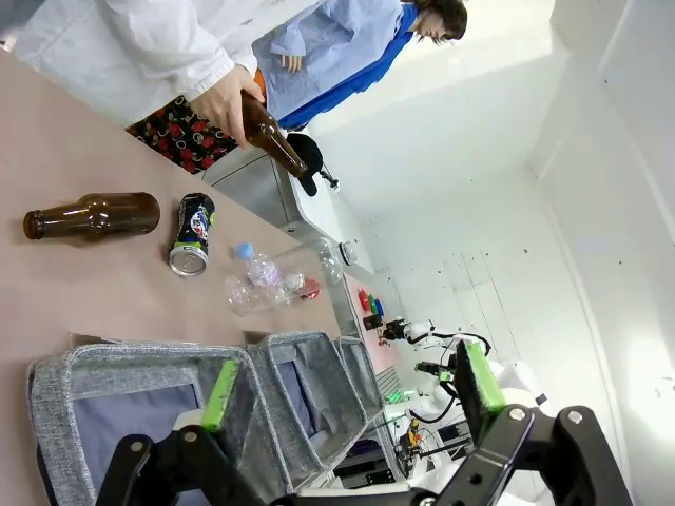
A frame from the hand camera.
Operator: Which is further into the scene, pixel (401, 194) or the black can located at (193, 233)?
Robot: pixel (401, 194)
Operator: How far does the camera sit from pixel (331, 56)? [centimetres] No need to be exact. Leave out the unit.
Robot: 111
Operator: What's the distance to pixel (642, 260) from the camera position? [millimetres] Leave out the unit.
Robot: 1953
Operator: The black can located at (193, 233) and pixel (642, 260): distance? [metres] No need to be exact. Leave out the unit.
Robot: 2.64
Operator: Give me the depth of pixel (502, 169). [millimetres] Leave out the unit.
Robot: 3376
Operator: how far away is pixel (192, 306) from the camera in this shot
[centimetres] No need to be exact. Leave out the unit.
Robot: 53
